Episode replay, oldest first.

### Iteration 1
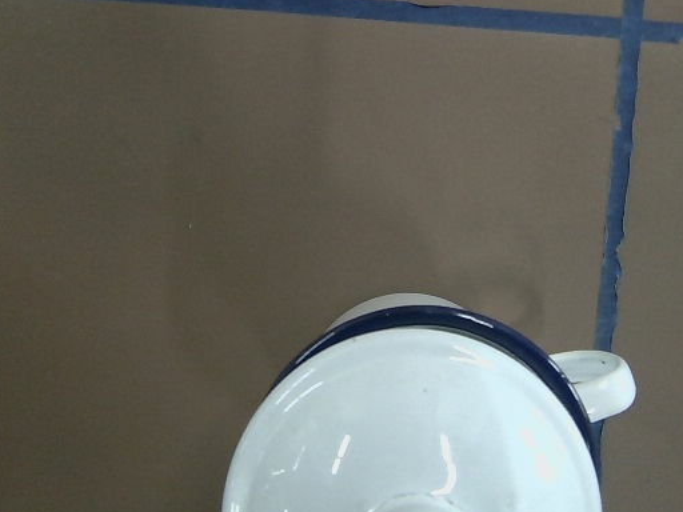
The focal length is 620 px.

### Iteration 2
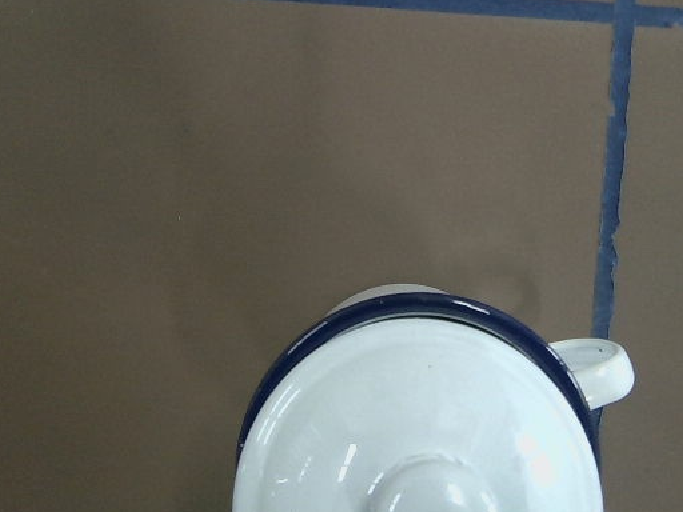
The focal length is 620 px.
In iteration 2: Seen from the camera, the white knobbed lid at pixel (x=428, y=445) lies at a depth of 16 cm.
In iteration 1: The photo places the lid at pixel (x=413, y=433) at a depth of 15 cm.
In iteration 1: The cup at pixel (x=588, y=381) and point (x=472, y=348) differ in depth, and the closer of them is point (x=472, y=348).
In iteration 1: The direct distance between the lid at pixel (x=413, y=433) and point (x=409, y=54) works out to 19 cm.
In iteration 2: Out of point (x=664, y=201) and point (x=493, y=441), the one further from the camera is point (x=664, y=201).
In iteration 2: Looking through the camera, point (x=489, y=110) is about 28 cm away.
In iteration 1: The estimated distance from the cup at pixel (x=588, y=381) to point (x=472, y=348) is 8 cm.
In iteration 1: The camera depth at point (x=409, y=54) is 28 cm.
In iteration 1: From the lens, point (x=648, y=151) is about 28 cm away.
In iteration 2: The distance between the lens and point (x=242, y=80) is 28 cm.
